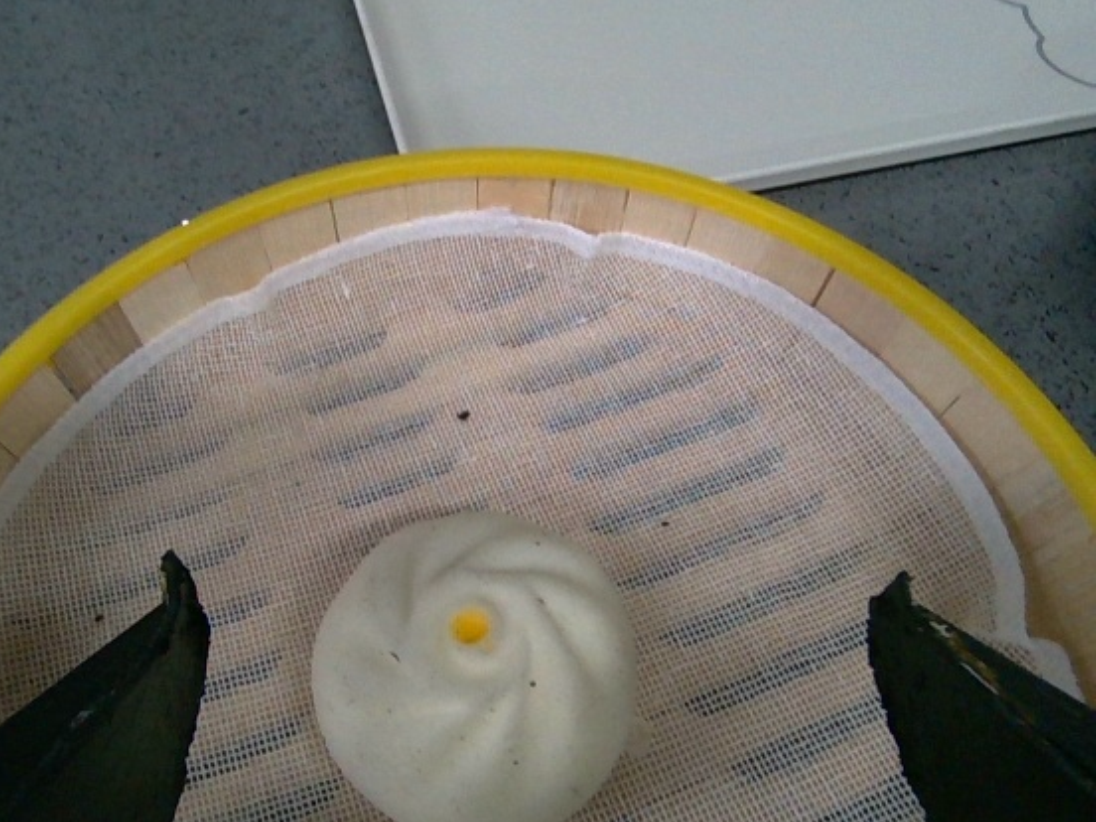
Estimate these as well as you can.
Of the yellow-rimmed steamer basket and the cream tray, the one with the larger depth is the cream tray.
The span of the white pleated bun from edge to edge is 55mm.
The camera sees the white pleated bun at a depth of 122mm.
